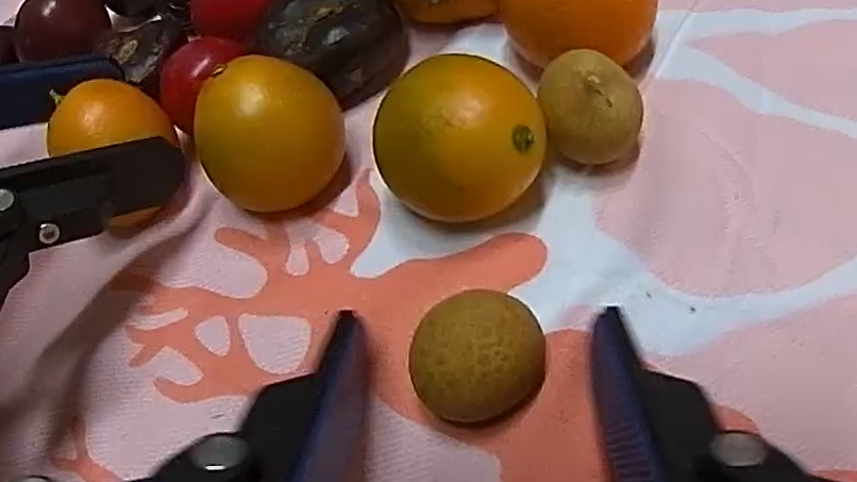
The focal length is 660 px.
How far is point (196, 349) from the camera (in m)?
0.139
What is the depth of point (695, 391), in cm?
9.5
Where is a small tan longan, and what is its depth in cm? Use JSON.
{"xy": [476, 356], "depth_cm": 11.0}
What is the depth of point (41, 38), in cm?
19.2
